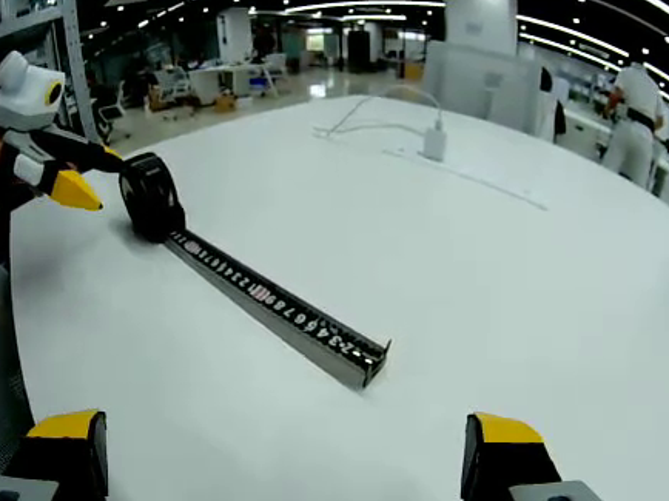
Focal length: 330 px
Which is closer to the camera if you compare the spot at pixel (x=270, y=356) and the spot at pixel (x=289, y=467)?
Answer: The spot at pixel (x=289, y=467).
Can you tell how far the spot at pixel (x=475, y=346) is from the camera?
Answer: Approx. 20.8 centimeters.
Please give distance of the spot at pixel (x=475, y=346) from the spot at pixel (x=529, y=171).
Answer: Approx. 45.5 centimeters.
